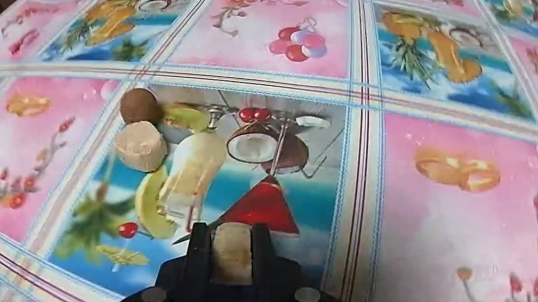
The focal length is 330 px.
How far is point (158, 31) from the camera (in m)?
0.25
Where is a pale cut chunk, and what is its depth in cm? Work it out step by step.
Position in the image: (231, 255)
Opposite edges: (231, 222), (233, 284)
Size in the image = sqrt((233 - 231)^2 + (284 - 222)^2) = 62 px
True size ≈ 2.2 cm
Distance from the camera = focal length * true size / size in the image = 330 * 2.2 / 62 = 11.7 cm
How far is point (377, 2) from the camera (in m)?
0.25
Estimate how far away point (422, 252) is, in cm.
11.7
